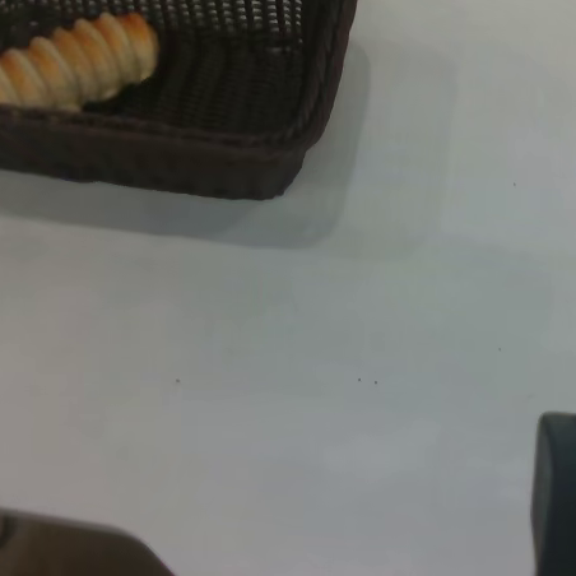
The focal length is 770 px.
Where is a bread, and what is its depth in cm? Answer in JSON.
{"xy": [73, 60], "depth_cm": 49.3}
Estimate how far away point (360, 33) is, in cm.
60.8
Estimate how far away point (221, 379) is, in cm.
45.8
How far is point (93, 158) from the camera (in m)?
0.469
